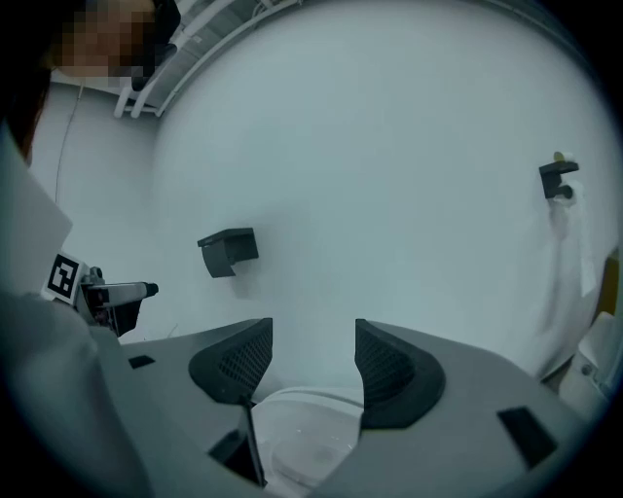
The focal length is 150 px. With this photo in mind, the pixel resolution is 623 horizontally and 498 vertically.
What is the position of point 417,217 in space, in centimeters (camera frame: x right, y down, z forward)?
(23.9, -7.3, 28.8)

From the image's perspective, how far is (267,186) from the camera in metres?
0.41

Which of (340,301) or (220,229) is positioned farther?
(220,229)

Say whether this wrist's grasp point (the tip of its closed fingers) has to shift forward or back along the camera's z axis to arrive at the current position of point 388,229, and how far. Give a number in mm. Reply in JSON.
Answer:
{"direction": "forward", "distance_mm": 208}

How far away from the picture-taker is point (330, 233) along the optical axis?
0.36 meters

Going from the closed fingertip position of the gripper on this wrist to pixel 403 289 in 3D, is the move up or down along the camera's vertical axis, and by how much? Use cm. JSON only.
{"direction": "down", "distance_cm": 4.4}

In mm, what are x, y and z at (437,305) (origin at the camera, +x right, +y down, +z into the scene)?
(317, 142, 289)

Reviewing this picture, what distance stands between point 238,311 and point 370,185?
2.061 feet

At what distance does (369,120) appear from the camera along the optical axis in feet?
0.94

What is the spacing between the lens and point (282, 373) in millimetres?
503

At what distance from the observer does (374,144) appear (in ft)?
0.97

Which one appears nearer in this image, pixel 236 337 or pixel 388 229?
pixel 236 337

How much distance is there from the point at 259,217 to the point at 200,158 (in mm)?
495

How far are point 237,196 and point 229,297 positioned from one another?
1.292 ft

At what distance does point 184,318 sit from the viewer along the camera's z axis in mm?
774

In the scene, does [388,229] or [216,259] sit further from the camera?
[216,259]

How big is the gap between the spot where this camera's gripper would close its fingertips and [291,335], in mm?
424

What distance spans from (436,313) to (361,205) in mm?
338

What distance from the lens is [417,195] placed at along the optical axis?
281mm

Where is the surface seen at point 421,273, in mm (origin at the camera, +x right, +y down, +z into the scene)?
(259, 58, 299)

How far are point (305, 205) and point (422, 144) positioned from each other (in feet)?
1.10

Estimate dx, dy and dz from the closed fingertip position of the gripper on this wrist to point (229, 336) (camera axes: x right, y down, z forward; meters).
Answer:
(-0.034, -0.009, -0.045)

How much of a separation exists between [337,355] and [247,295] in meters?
0.37

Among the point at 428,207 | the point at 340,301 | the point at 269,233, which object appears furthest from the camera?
the point at 269,233

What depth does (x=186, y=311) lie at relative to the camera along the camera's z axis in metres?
0.74

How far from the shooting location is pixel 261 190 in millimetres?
420

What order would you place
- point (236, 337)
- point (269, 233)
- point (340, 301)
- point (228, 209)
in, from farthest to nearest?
point (228, 209), point (269, 233), point (340, 301), point (236, 337)
